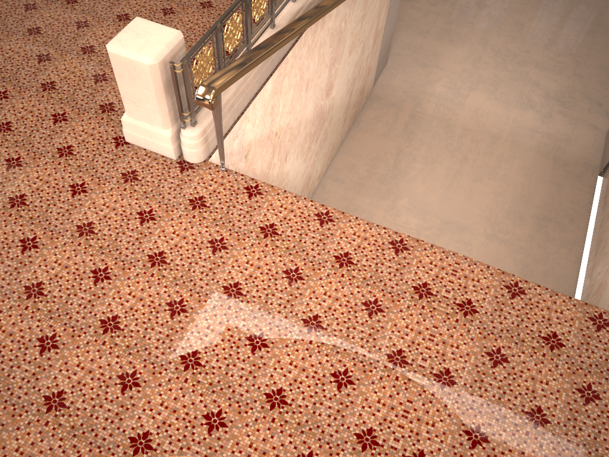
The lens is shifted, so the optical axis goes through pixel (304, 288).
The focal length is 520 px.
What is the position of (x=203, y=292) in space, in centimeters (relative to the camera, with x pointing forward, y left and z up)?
(339, 65, -2)

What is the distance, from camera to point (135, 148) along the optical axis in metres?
4.01

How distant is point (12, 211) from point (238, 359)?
6.41 feet

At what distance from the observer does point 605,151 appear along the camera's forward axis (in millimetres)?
8425

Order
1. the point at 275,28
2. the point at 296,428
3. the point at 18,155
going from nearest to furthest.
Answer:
the point at 296,428
the point at 18,155
the point at 275,28

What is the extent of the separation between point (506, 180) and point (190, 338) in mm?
6517

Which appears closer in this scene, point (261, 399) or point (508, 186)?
point (261, 399)

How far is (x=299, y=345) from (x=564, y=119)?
791 centimetres

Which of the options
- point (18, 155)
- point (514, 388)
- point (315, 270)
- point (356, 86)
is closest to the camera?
point (514, 388)

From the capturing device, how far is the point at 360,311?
338 centimetres

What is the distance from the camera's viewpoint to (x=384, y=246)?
12.0 feet

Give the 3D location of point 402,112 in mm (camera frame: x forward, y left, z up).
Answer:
(8791, -1651, 2960)

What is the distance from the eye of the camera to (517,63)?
9.62 m

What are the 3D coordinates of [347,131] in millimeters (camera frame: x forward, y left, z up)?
(8333, -676, 2503)

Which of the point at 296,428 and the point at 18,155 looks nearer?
the point at 296,428

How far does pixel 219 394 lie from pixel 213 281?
30.4 inches

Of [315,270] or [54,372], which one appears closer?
[54,372]

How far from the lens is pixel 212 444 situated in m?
2.90

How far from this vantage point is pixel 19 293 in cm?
332

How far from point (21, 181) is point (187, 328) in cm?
174

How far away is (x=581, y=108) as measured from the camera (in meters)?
9.09

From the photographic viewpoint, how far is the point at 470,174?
814cm

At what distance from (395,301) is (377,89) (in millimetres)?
6665
